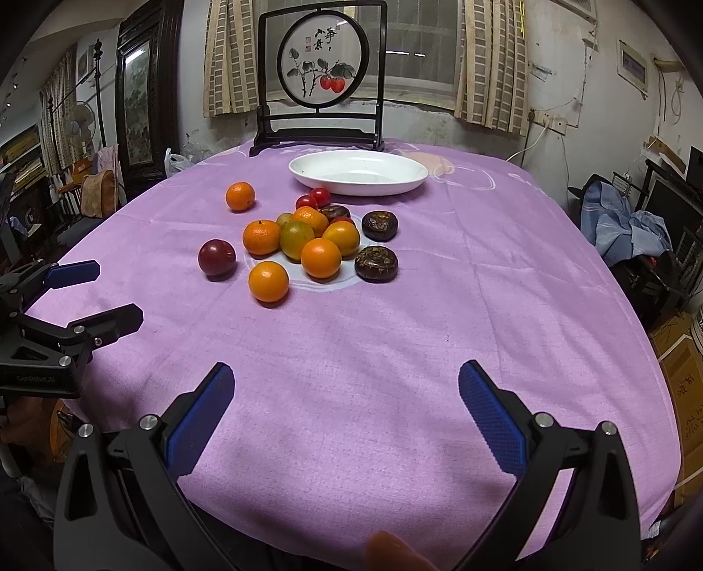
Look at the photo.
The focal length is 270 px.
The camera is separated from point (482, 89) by 742 mm.
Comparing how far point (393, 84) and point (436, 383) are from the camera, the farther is point (393, 84).
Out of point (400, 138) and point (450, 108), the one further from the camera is point (400, 138).
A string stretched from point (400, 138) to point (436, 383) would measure 1278 mm.
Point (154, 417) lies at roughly 61 mm from the camera.
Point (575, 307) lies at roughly 219 mm from the camera.
